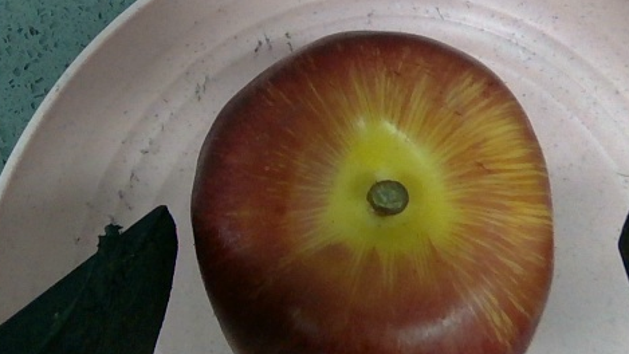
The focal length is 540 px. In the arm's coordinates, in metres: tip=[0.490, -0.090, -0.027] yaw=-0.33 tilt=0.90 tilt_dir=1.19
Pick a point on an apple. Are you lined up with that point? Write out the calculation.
Apple: pixel (373, 217)
Where the gripper would land if it went straight down: (398, 225)
Offset right in the picture: about -0.006 m
Offset up in the picture: about -0.001 m
Picture right, in the arm's axes = (cos(yaw), sin(yaw)) = (cos(-0.33), sin(-0.33)) = (0.946, -0.324)
Picture up, in the arm's axes = (-sin(yaw), cos(yaw)) = (0.324, 0.946)
Move = offset right * picture right + offset up * picture up = -0.006 * (0.946, -0.324) + (-0.001) * (0.324, 0.946) = (-0.006, 0.001) m
Goal = tip + move = (0.490, -0.090) + (-0.006, 0.001) = (0.484, -0.089) m
Length of the move = sqrt((-0.006)^2 + 0.001^2) = 0.006 m
Lined up (within 0.02 m)? 0.006 < 0.02, so yes
